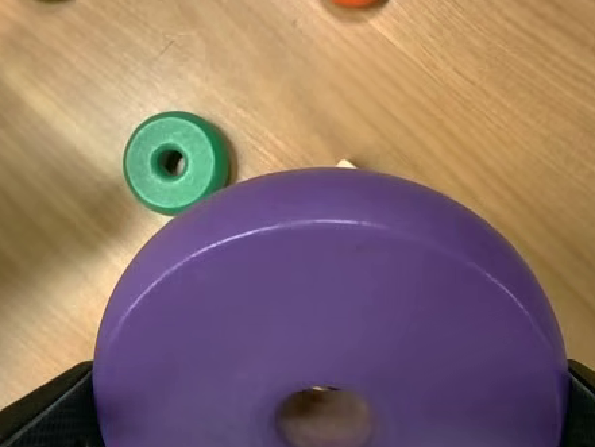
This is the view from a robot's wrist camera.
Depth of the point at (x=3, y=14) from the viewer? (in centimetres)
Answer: 31.5
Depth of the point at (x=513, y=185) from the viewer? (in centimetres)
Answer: 29.1
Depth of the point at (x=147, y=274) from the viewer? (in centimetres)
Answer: 7.8
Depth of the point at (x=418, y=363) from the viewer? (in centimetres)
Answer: 7.7
